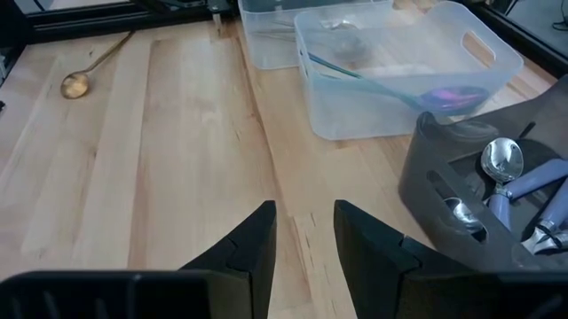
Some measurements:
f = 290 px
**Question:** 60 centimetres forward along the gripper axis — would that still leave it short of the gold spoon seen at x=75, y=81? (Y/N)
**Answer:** N

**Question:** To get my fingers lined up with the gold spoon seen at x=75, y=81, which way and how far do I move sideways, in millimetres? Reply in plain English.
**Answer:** The TCP must translate sideways to align with the gold spoon seen at x=75, y=81, by 287 millimetres left.

